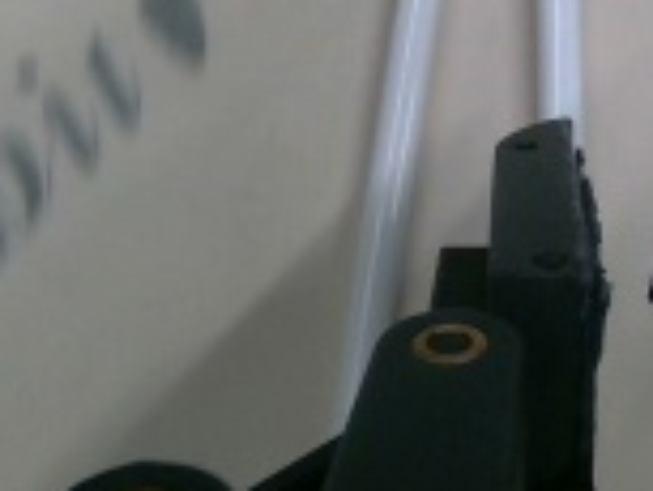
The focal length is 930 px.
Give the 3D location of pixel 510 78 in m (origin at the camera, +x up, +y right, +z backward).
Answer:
(0.026, 0.028, -0.140)

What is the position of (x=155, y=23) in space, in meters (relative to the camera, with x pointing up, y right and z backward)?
(0.034, -0.025, -0.145)

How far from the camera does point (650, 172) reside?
0.13 meters

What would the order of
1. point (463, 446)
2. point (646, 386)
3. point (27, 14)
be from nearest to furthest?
point (463, 446) → point (646, 386) → point (27, 14)

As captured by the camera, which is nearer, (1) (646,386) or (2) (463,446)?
(2) (463,446)

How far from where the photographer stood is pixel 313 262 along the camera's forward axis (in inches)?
5.31

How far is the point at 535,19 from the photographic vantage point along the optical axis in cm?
14.2

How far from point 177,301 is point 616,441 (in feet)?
0.21

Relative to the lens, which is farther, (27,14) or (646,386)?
(27,14)

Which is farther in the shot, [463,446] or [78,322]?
[78,322]

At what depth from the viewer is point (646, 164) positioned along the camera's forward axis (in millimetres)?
134

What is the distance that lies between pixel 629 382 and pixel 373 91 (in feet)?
0.19

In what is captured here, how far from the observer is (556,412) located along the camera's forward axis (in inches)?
2.92

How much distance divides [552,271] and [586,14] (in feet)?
0.27

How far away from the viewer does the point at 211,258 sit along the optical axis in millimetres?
136

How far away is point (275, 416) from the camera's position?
13.0 centimetres

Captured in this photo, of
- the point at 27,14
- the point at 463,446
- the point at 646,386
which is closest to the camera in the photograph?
the point at 463,446

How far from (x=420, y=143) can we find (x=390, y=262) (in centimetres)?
1.9

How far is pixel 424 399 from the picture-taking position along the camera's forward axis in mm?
64

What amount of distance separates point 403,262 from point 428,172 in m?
0.01

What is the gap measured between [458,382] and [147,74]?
0.09 metres

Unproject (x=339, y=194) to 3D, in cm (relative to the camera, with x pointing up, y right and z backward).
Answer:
(0.7, 0.2, -13.7)

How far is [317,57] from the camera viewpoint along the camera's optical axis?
142 millimetres
